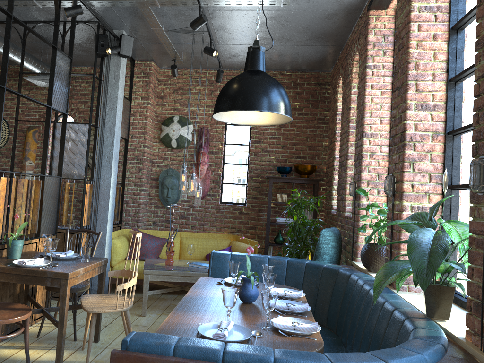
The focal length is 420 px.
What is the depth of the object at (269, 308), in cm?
220.8
